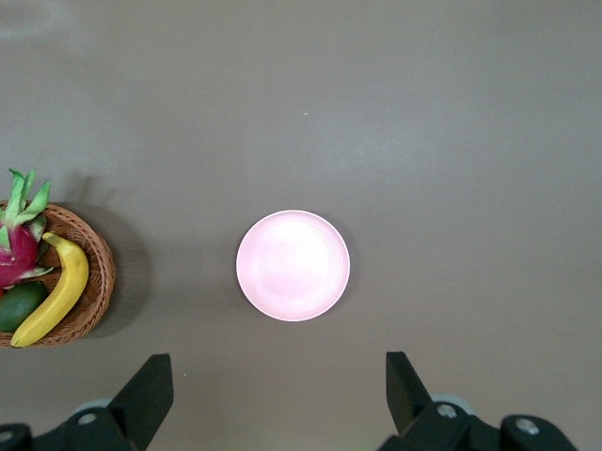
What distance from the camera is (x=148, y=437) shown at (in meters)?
0.125

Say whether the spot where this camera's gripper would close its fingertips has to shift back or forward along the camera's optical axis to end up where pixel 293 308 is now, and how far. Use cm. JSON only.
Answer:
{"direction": "forward", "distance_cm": 47.9}

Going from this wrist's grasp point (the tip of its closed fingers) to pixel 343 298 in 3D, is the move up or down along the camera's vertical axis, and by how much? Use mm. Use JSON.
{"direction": "down", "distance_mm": 68}

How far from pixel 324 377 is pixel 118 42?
69.3 centimetres

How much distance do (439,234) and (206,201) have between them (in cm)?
41.5

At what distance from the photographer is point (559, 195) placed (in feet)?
2.082

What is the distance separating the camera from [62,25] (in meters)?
0.615

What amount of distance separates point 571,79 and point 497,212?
25.7 centimetres

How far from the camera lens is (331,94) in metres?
0.622

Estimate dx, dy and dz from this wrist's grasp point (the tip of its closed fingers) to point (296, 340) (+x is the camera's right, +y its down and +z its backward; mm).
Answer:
(-1, 147, -499)

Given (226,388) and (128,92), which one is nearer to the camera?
(128,92)

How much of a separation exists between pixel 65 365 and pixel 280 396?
1.329 feet

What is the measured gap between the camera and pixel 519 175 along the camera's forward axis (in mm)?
632

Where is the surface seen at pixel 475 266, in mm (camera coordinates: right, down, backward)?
(307, 70, -647)

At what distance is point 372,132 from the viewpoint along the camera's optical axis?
2.058ft

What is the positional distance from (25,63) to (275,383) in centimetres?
71.4

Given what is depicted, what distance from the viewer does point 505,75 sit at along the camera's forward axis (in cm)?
61.6

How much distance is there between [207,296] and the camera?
0.656m

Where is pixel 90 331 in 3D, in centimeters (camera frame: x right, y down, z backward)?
(-39.1, 19.2, -66.4)

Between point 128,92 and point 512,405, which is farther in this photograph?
point 512,405

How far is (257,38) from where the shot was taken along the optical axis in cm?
61.4

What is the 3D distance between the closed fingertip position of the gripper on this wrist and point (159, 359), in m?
0.051

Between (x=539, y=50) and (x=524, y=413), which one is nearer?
(x=539, y=50)

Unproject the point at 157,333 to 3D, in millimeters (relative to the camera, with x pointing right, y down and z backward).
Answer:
(-267, 194, -663)

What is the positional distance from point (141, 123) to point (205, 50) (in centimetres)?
16.7
